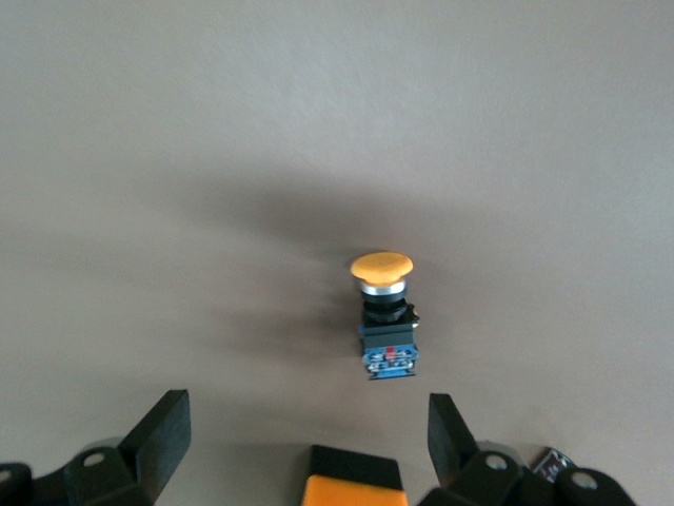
distance camera point (99, 382)
Use a full sentence. Point (99, 382) lies at roughly 30.3 cm from the camera.
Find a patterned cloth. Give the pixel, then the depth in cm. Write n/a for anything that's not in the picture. n/a
Where in the image do you see a button, and how far from the camera (in cm)? Write n/a for anything that's not in the picture. (383, 317), 26.3 cm
How far is point (385, 149) from me, looking through this camera? Use a full sentence. Point (385, 149) sits 25.9 cm from the camera.
